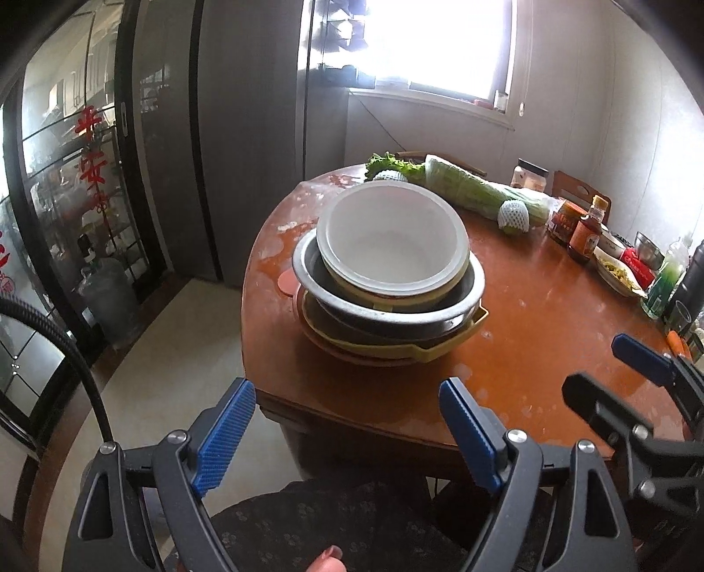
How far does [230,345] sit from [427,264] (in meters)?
1.086

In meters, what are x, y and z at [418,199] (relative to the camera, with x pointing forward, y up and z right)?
(0.202, 0.088, 0.056)

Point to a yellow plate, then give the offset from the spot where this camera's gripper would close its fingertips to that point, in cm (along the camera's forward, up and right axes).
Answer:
(439,350), offset (2.7, 0.8, 5.6)

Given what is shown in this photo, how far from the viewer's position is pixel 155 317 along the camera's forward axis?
1.165 metres

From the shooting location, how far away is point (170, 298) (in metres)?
1.276

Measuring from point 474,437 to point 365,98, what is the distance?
5.156 feet

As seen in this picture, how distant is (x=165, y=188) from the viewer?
41.59 inches

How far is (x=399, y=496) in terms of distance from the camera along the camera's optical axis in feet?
0.858

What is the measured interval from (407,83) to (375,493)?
162.4 cm

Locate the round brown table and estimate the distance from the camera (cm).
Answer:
[541, 352], 23.0 cm

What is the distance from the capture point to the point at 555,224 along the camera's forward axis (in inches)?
18.31

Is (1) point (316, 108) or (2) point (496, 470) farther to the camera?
(1) point (316, 108)

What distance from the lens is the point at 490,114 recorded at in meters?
1.016

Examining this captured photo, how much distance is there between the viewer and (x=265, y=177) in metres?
0.909

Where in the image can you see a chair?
(576, 191)

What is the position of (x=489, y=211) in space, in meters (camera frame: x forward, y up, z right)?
(0.461, 0.191, 0.280)

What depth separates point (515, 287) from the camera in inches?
12.19

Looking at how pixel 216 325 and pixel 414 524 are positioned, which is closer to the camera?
pixel 414 524

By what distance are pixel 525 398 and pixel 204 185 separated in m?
1.292

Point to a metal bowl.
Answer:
[350,307]

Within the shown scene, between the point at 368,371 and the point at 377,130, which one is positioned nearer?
the point at 368,371

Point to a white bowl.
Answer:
(391,240)
